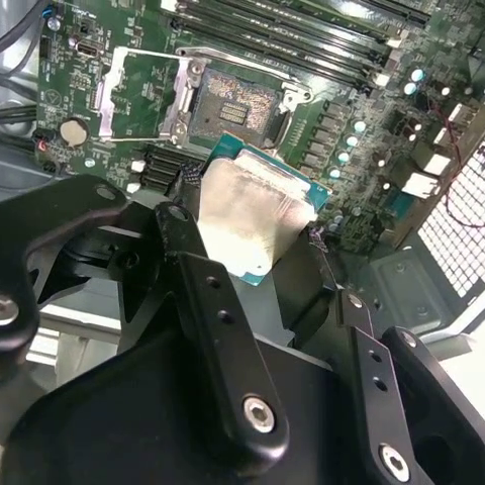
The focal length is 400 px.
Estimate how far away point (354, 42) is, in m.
0.268
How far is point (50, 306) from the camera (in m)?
0.214
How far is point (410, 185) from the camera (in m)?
0.299
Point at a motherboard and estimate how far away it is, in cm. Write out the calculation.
Pixel: (340, 88)
Edges: (38, 127), (467, 127)
Span in pixels = 467 - 38 = 429 px
Physical span: about 31.9 cm
Depth = focal length * physical span / span in pixels = 400 * 31.9 / 429 = 29.7 cm
